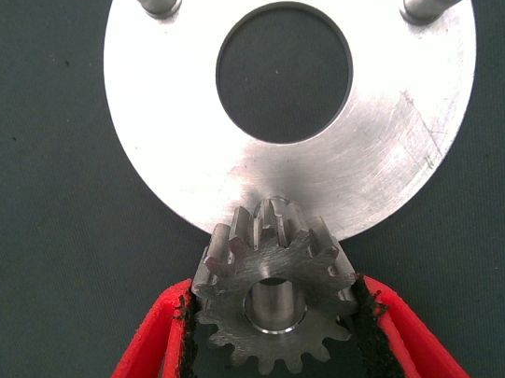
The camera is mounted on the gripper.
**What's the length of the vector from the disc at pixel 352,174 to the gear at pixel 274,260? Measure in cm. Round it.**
About 7 cm

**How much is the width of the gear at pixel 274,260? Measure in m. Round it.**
About 0.04 m

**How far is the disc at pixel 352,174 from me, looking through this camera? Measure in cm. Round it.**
About 14 cm

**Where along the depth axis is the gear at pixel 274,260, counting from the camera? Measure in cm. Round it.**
About 8 cm

